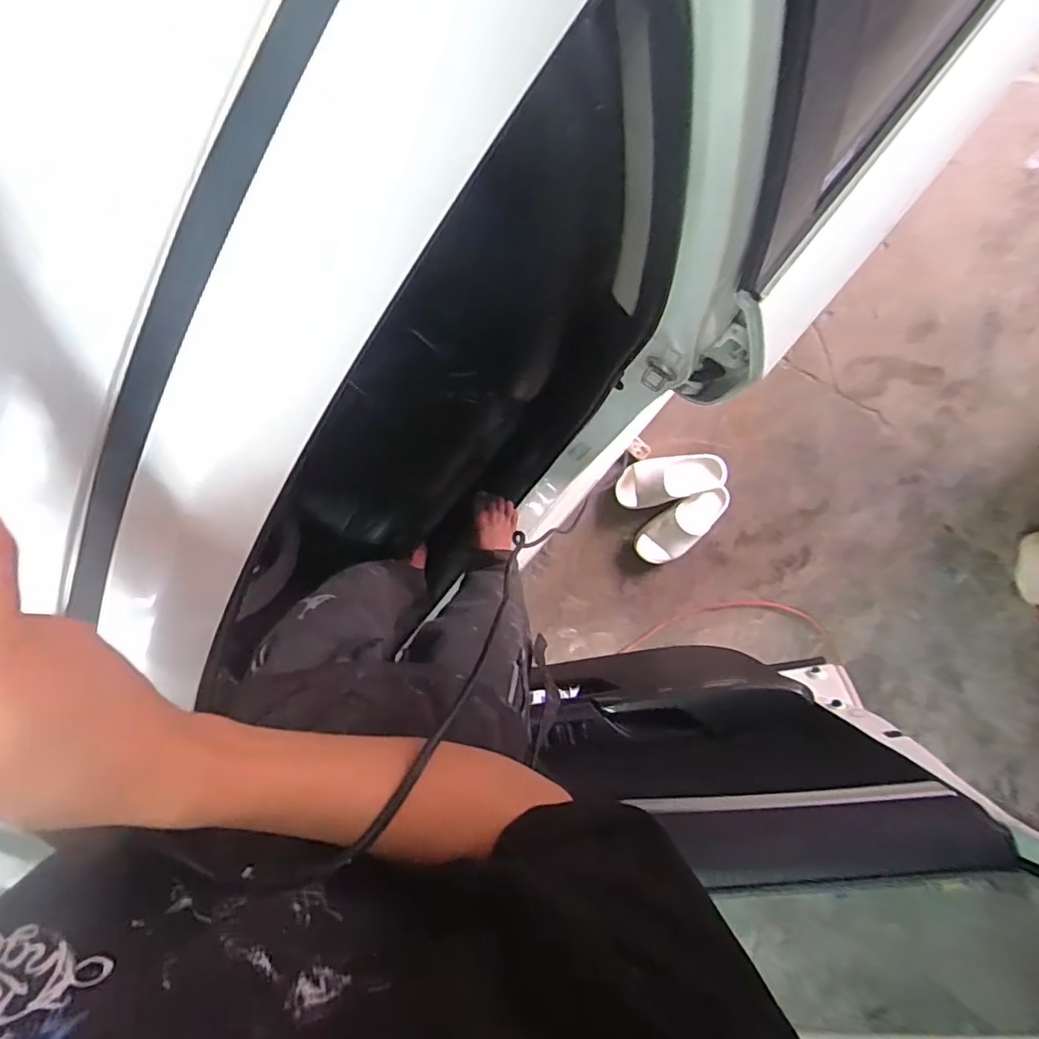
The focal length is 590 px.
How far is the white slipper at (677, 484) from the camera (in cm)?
149.7
